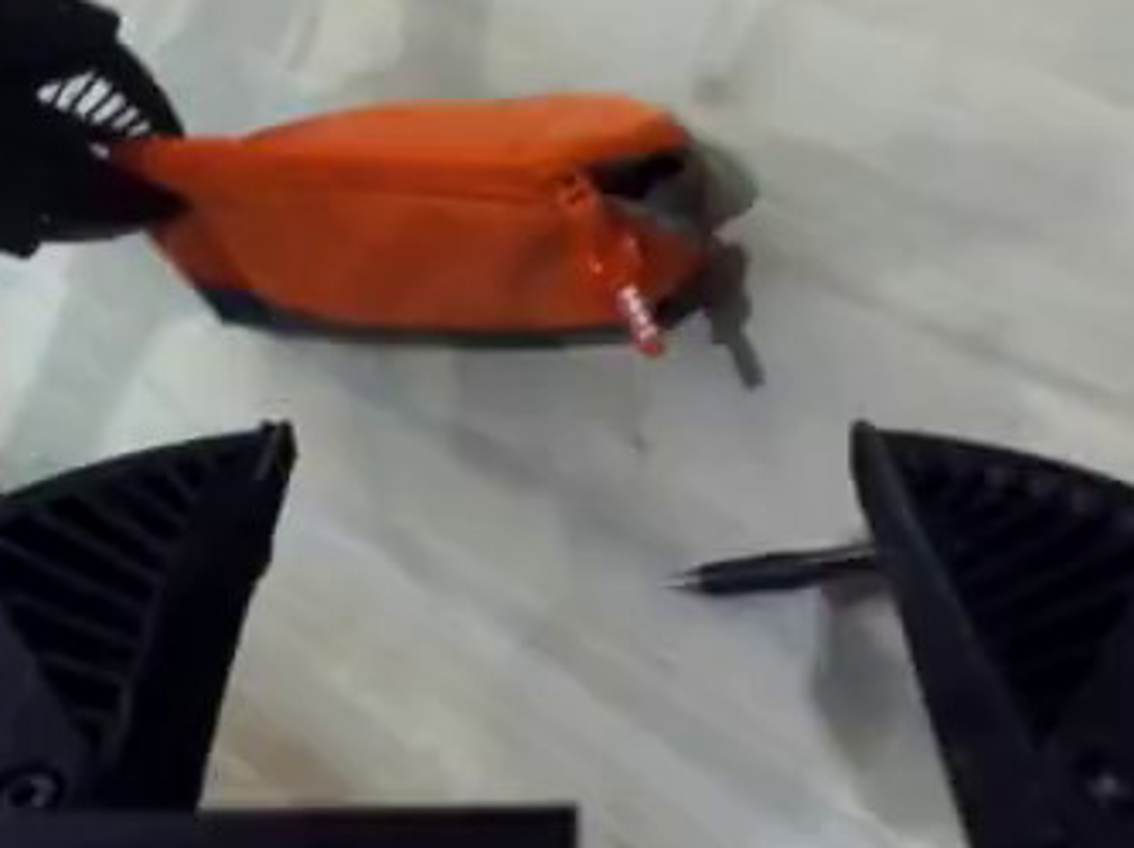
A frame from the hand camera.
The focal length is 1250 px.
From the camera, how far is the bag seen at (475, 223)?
39.0 centimetres.

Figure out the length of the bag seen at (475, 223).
18.2 centimetres.

